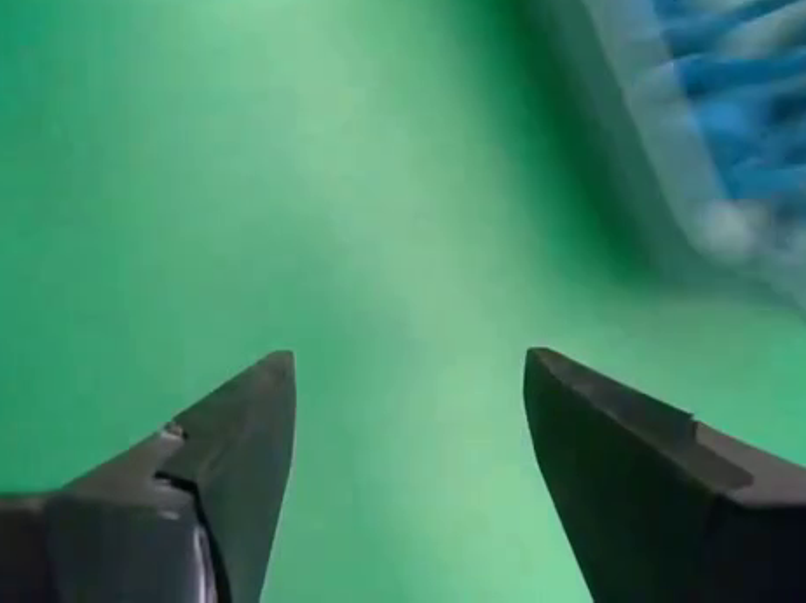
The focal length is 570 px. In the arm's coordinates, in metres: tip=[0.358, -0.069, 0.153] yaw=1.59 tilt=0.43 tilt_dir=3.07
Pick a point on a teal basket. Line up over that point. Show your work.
Teal basket: pixel (771, 133)
Going straight down, the gripper lands at: (361, 350)
Error right in the image: about 0.176 m
Error up in the image: about 0.096 m
Image right, in the arm's axes = (cos(yaw), sin(yaw)) = (cos(1.59), sin(1.59)) = (-0.019, 1.000)
Image up, in the arm's axes = (-sin(yaw), cos(yaw)) = (-1.000, -0.019)
Move = error right * image right + error up * image up = 0.176 * (-0.019, 1.000) + 0.096 * (-1.000, -0.019) = (-0.099, 0.174) m
Goal = tip + move = (0.358, -0.069) + (-0.099, 0.174) = (0.259, 0.105) m
Distance to move = sqrt((-0.099)^2 + 0.174^2) = 0.200 m
Lined up to begin with (within 0.02 m)? 0.200 >= 0.02, so no
